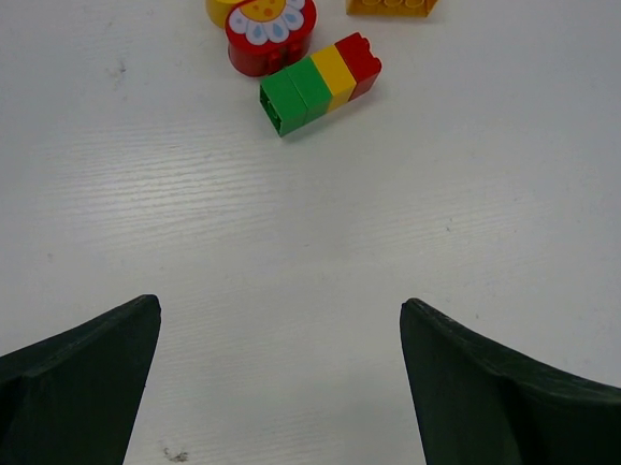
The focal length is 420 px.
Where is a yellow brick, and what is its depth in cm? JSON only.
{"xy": [333, 69], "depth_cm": 27.8}
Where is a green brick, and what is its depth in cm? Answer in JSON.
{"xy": [283, 103], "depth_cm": 27.4}
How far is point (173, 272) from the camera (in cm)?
29.0
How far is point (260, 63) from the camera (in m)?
0.286
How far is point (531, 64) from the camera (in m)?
0.325
